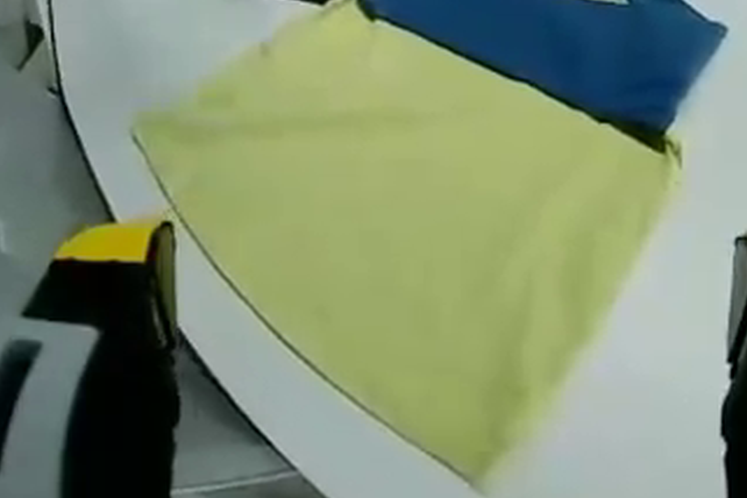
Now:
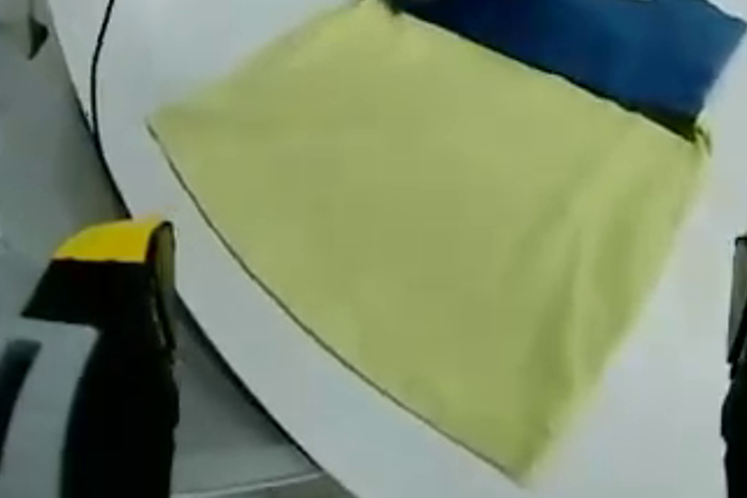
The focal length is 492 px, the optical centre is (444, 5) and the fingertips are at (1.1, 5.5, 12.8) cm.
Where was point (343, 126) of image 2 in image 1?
[318, 137]
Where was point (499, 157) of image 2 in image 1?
[468, 168]
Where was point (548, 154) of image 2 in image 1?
[517, 166]
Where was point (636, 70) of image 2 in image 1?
[608, 79]
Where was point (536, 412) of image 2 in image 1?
[493, 421]
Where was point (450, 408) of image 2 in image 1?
[412, 414]
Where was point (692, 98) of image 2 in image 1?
[664, 109]
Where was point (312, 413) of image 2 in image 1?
[285, 415]
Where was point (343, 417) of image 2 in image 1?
[313, 420]
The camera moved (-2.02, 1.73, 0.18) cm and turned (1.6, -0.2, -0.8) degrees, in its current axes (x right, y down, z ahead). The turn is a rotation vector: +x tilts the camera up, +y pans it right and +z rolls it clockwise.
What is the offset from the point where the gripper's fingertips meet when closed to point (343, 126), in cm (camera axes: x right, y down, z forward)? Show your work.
Match in image 1: (318, 137)
Lens distortion: too large to triangulate
Estimated depth ≈ 33.2 cm
Right of the camera ≈ -7.1 cm
Down from the camera ≈ 8.5 cm
Offset = (right, down, depth) − fingertips = (-7.1, 8.5, 33.2) − (1.1, 5.5, 12.8) = (-8.2, 3.0, 20.4) cm
Is that point where the fingertips would close? no
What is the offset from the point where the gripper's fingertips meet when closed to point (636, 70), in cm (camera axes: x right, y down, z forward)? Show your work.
Match in image 1: (608, 79)
Lens distortion: too large to triangulate
Estimated depth ≈ 34.4 cm
Right of the camera ≈ 14.3 cm
Down from the camera ≈ 4.8 cm
Offset = (right, down, depth) − fingertips = (14.3, 4.8, 34.4) − (1.1, 5.5, 12.8) = (13.2, -0.7, 21.6) cm
Is that point where the fingertips would close? no
